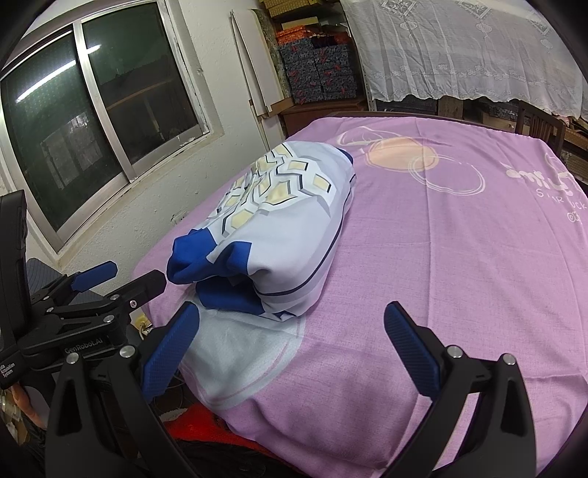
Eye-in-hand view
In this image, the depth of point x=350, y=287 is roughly 21.6 cm.
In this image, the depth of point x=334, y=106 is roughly 125.4 cm.
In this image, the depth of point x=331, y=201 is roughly 19.6 cm.
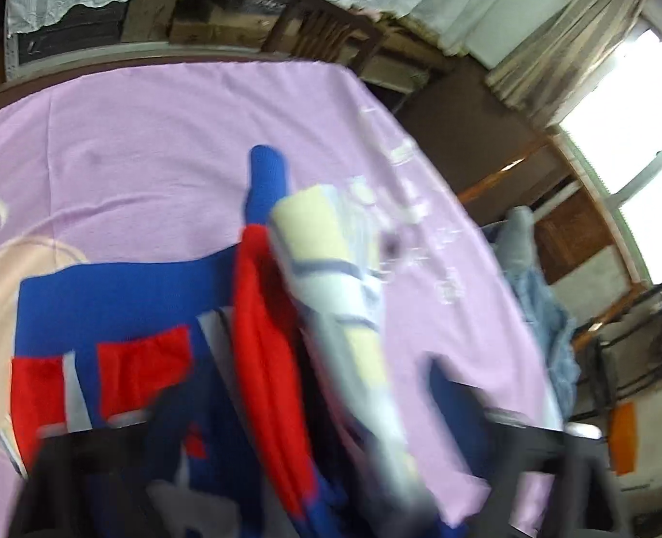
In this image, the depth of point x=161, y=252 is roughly 17.7 cm.
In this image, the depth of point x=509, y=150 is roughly 114.7 cm.
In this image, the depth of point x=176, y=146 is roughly 22.7 cm.
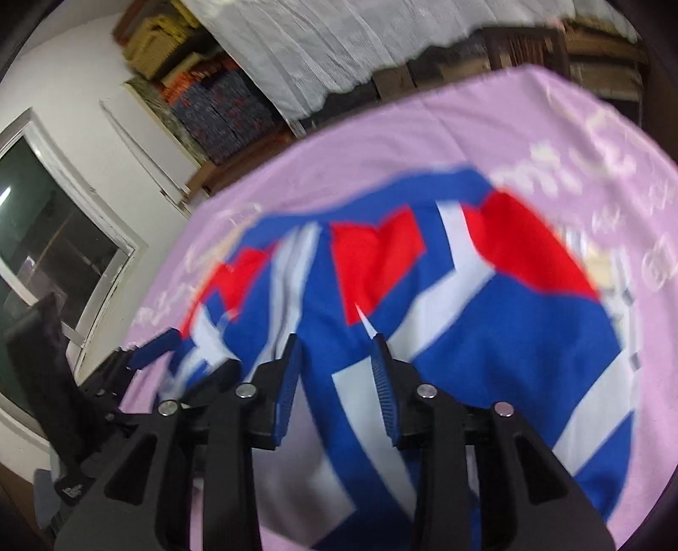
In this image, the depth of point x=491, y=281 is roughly 11.0 cm.
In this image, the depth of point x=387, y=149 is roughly 29.5 cm.
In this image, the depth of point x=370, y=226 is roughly 15.8 cm.
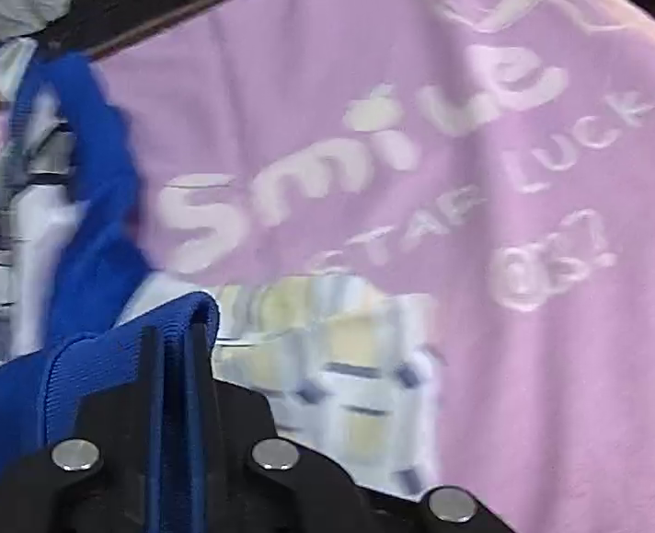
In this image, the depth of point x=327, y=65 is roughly 36.1 cm.
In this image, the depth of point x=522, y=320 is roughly 19.6 cm.
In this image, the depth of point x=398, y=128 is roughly 29.2 cm.
